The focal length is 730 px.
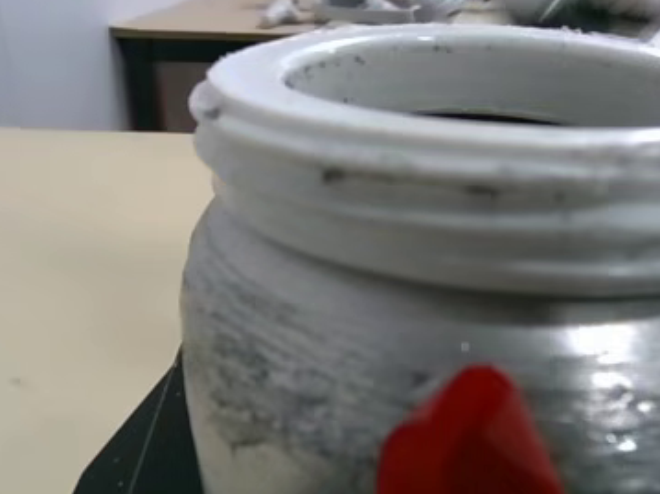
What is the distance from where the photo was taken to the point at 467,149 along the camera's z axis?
2.37 inches

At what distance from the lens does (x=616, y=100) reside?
0.226 feet

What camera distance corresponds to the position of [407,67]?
0.07 meters

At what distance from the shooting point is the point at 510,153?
0.196 feet

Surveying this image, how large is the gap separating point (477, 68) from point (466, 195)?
0.062 ft

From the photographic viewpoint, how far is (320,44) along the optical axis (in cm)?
6.9

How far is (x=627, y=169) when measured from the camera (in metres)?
0.06

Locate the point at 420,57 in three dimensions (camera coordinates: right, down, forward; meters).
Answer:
(0.009, -0.019, 0.072)

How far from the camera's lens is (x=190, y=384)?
63 millimetres

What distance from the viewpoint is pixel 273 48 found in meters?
0.07

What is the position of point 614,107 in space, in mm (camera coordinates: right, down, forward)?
(28, -14, 69)

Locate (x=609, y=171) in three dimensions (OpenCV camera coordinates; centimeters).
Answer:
(2.3, -0.6, 5.9)

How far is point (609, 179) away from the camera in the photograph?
2.32 inches
